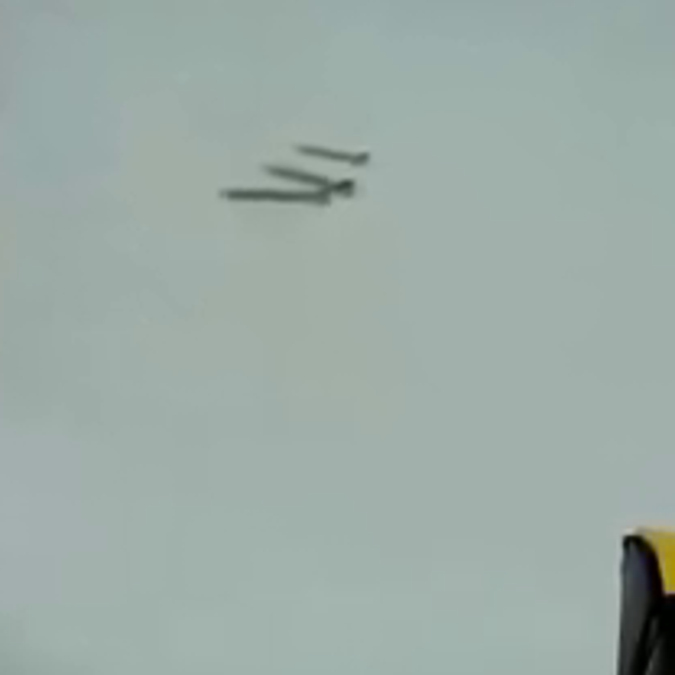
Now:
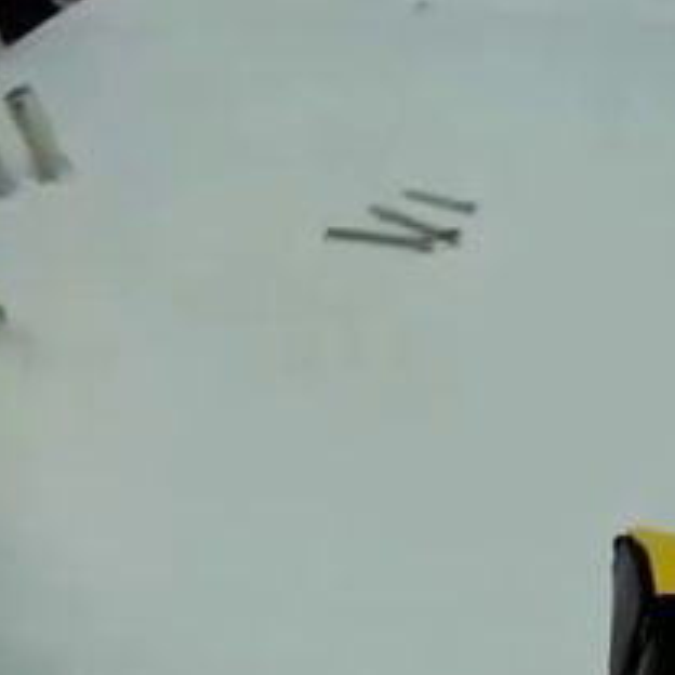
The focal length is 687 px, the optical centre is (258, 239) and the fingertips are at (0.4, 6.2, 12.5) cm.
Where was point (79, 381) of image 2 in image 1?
out of view
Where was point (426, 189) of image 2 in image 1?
[320, 145]
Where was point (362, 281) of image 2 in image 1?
[261, 241]
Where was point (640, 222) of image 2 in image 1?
[537, 164]
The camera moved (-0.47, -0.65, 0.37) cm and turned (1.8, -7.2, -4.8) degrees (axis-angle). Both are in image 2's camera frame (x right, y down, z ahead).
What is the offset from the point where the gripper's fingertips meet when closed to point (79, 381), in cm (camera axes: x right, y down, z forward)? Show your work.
Match in image 1: out of view, so can't triangulate
Depth ≈ 29.3 cm
Right of the camera ≈ -8.0 cm
Down from the camera ≈ 6.3 cm
From the fingertips = (right, down, depth) - fingertips = (-8.0, 6.3, 29.3) - (0.4, 6.2, 12.5) = (-8.4, 0.1, 16.8) cm
Between the fingers? no
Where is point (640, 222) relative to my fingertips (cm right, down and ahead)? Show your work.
Match in image 1: (537, 164)
Lens distortion: too large to triangulate
Depth ≈ 28.0 cm
Right of the camera ≈ 17.5 cm
Down from the camera ≈ -0.8 cm
From the fingertips = (right, down, depth) - fingertips = (17.5, -0.8, 28.0) - (0.4, 6.2, 12.5) = (17.1, -7.0, 15.5) cm
Between the fingers? no
